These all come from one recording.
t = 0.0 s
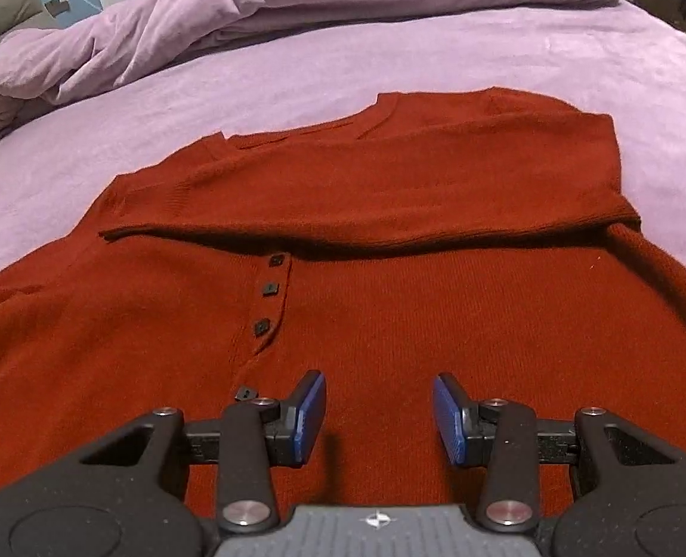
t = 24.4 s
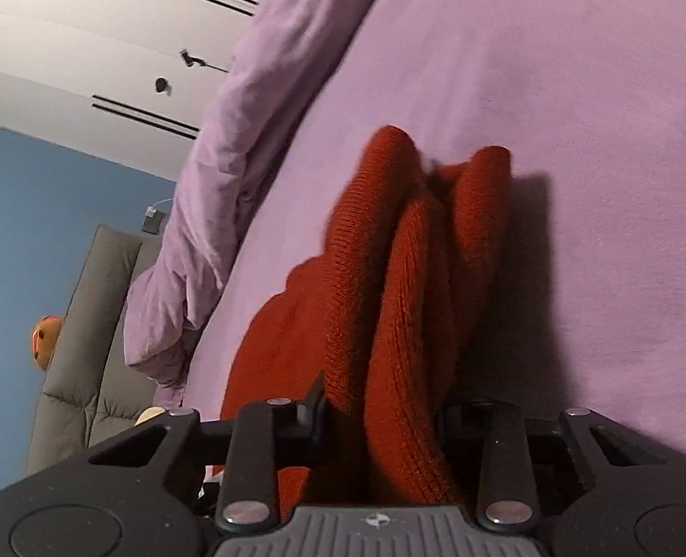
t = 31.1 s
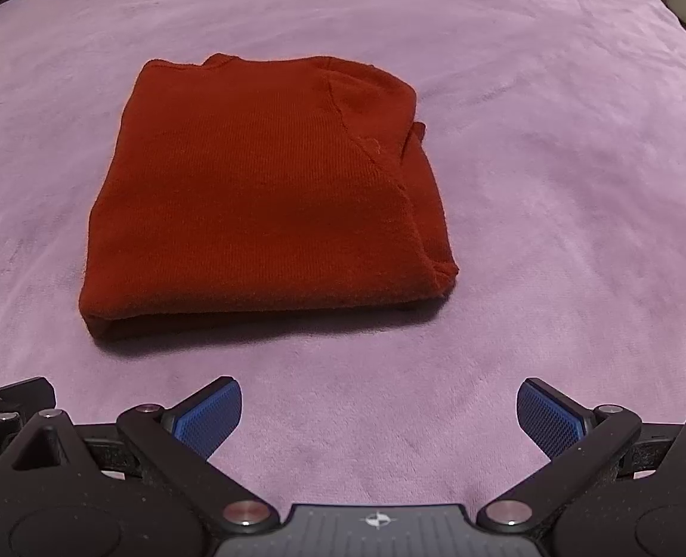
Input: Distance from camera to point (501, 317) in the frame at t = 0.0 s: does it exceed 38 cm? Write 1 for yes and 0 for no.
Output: 0
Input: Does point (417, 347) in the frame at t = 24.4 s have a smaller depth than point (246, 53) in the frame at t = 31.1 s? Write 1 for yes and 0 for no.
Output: 1
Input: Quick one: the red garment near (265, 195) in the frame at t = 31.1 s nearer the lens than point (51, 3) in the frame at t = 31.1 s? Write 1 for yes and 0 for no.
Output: 1
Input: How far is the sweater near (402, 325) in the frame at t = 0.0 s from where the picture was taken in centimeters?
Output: Approx. 21.7 cm.
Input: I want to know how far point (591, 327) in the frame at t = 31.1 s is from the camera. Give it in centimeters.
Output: Approx. 25.2 cm.
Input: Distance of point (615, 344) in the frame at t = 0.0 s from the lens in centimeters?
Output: Approx. 17.9 cm.
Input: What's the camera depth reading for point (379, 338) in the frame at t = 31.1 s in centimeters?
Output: Approx. 26.3 cm.
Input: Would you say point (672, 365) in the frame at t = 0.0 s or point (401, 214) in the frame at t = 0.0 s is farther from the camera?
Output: Point (401, 214) in the frame at t = 0.0 s.
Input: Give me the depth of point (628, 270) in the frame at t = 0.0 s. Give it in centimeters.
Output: Approx. 20.7 cm.
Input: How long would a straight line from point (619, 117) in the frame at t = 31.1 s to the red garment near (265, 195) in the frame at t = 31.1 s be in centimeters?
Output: Approx. 34.7 cm.
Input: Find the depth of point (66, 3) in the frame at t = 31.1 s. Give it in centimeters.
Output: Approx. 58.7 cm.
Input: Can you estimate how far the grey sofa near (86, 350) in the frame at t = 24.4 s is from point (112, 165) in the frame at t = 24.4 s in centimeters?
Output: Approx. 129.5 cm.
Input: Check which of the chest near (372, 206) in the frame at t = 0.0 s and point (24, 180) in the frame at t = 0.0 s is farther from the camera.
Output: Point (24, 180) in the frame at t = 0.0 s.
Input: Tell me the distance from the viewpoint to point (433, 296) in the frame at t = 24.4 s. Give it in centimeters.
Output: Approx. 11.0 cm.
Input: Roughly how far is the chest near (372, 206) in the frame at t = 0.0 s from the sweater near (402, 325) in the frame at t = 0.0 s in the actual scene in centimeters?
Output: Approx. 9.8 cm.
